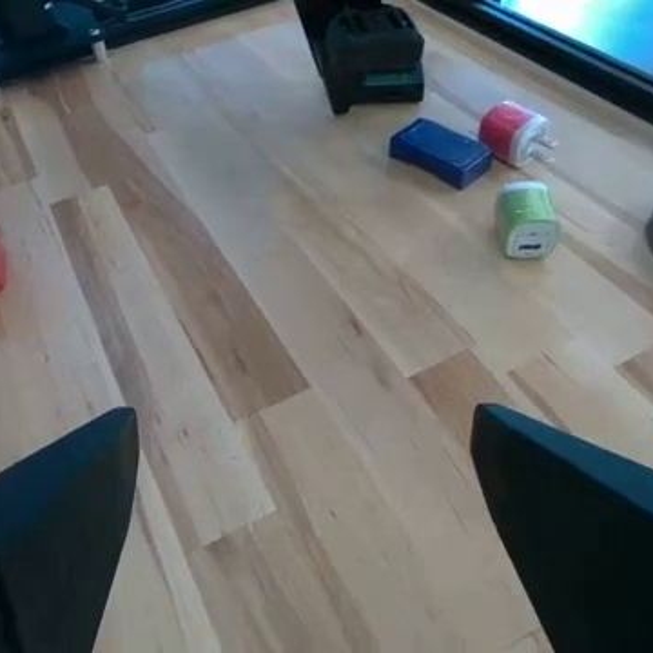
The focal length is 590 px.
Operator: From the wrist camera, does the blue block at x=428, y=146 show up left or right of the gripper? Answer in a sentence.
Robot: The answer is right.
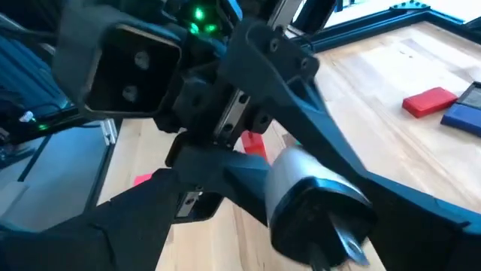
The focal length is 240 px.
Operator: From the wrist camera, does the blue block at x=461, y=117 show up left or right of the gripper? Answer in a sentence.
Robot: The answer is right.
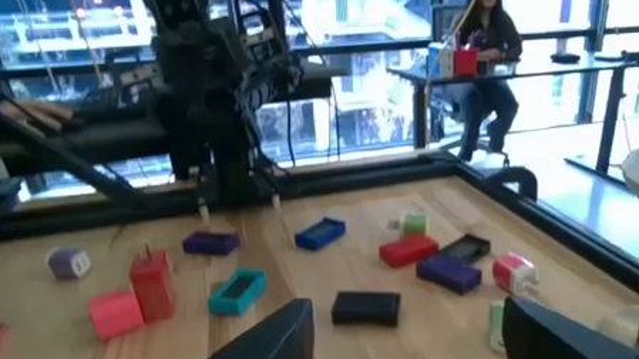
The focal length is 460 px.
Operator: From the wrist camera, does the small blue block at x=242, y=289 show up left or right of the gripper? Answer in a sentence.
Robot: The answer is left.
